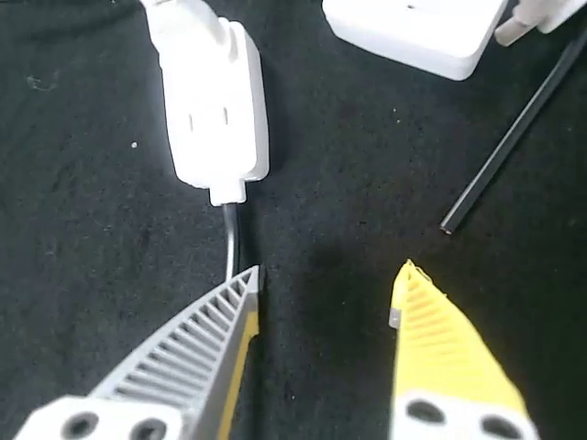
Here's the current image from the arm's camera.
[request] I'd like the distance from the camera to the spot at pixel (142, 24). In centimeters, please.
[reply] 16.1 centimeters
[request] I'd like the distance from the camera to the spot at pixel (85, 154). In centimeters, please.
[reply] 16.2 centimeters
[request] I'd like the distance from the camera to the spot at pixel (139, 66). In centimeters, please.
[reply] 16.0 centimeters
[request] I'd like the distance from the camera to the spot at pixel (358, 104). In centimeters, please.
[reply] 14.0 centimeters
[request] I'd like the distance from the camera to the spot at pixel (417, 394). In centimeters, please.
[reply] 7.7 centimeters
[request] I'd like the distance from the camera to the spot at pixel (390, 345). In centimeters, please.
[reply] 13.1 centimeters
